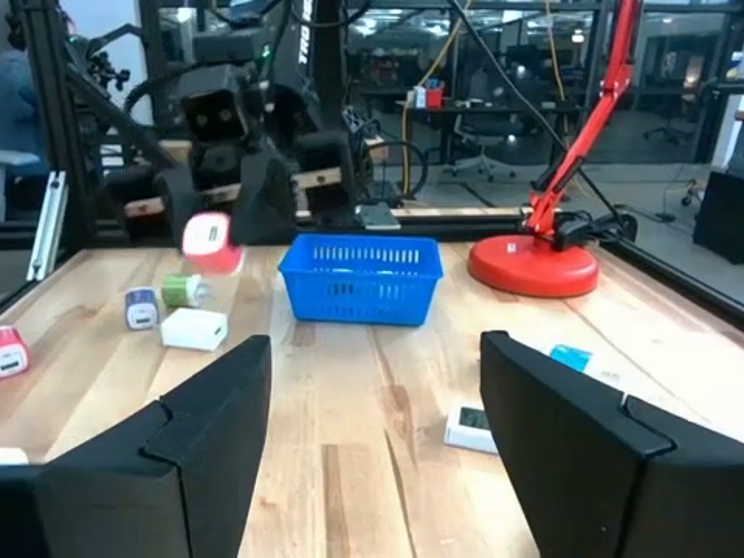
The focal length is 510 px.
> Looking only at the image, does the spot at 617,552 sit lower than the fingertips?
Yes.
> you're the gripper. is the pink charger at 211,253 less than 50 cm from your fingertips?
Yes.
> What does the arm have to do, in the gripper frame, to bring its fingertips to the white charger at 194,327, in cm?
13.7 left / 14.3 down / 30.1 forward
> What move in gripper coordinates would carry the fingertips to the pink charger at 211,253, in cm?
9.0 left / 4.3 down / 20.4 forward
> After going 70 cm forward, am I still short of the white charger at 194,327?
No.
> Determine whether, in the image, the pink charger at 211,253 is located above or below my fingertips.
Above.
